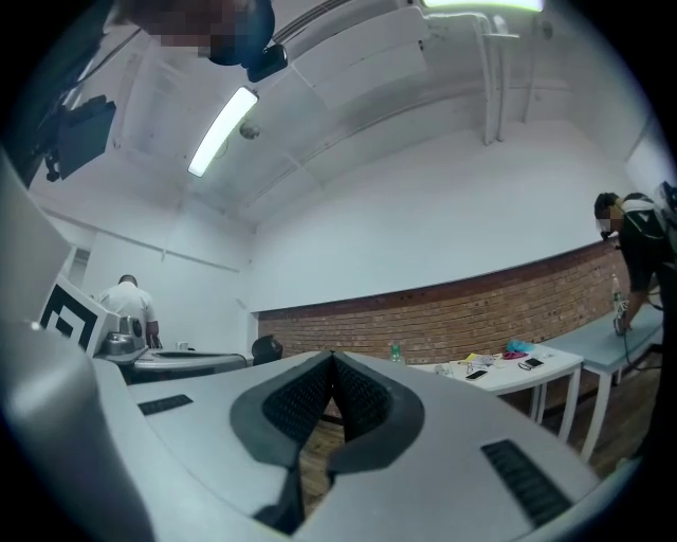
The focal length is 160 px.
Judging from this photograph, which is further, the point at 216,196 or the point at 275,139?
the point at 216,196

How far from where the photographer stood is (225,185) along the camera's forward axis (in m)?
2.07

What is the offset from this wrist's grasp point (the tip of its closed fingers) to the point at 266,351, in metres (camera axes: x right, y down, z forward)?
(-0.520, 0.541, 1.011)

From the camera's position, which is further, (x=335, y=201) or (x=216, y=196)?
(x=216, y=196)

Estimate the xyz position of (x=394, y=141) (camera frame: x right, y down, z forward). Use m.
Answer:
(0.724, -1.623, 1.536)

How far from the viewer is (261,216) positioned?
108.78 inches

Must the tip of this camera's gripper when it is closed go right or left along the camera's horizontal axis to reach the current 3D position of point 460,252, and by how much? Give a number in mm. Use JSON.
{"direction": "right", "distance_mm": 1049}

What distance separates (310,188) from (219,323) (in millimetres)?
2482

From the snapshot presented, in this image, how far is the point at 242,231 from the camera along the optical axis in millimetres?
2786

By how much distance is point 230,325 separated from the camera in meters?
2.21

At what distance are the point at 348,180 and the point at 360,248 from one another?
104.0cm

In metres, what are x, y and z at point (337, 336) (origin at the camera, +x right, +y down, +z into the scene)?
(0.042, 0.671, 1.704)

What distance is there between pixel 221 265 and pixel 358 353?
2.44 m

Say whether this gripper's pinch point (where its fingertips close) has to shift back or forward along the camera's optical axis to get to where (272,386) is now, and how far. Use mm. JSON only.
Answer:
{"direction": "back", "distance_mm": 48}

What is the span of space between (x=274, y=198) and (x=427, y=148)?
90.50 inches

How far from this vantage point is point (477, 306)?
106.0cm

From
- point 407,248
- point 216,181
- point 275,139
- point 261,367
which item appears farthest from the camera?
point 216,181

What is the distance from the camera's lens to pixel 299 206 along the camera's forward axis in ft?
7.79

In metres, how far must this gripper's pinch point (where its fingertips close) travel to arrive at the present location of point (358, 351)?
1.62

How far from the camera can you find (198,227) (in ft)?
6.78

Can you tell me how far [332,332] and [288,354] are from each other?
0.80 meters

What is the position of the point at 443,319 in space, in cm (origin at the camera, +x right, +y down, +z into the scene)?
(94.2, 37.7, 119.4)

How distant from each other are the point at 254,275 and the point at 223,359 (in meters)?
2.83

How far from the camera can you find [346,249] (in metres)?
1.72

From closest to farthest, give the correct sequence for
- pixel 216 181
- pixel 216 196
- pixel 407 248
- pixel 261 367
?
pixel 261 367 < pixel 407 248 < pixel 216 181 < pixel 216 196

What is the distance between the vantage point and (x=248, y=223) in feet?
9.55

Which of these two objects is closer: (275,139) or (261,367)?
(261,367)
